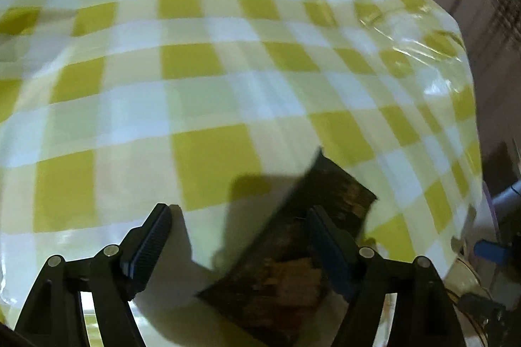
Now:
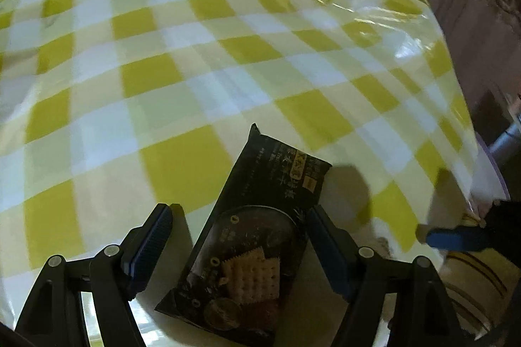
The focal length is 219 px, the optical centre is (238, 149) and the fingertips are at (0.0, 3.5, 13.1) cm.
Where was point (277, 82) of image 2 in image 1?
[312, 95]
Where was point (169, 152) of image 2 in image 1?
[200, 143]
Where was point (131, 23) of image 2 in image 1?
[178, 5]
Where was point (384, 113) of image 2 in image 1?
[404, 146]
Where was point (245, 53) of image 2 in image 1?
[285, 59]
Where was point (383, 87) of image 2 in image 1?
[407, 120]
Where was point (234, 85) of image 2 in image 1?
[272, 89]
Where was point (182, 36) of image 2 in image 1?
[227, 29]
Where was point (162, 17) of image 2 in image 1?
[209, 6]
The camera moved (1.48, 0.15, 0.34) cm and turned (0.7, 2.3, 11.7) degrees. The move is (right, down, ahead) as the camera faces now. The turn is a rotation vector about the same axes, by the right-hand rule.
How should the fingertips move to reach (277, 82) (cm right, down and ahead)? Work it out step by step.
Match in image 1: (312, 95)
Lens distortion: too large to triangulate
Estimated depth ≈ 19.4 cm
Right of the camera ≈ 3.6 cm
Down from the camera ≈ -6.2 cm
Offset = (right, down, depth) − fingertips = (3.6, -6.2, 19.4) − (0.0, 3.5, 13.1) = (3.6, -9.7, 6.3) cm
Between the fingers? no
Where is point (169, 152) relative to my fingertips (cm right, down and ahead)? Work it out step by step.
Match in image 1: (200, 143)
Lens distortion: too large to triangulate
Estimated depth ≈ 14.2 cm
Right of the camera = (x − centre x) × depth ÷ focal length = (169 − 238) × 14.2 ÷ 219 = -4.5 cm
Down from the camera = (y − centre y) × depth ÷ focal length = (152 − 149) × 14.2 ÷ 219 = 0.2 cm
Offset = (right, down, depth) − fingertips = (-4.5, 0.2, 14.2) − (0.0, 3.5, 13.1) = (-4.5, -3.3, 1.1) cm
Between the fingers? no
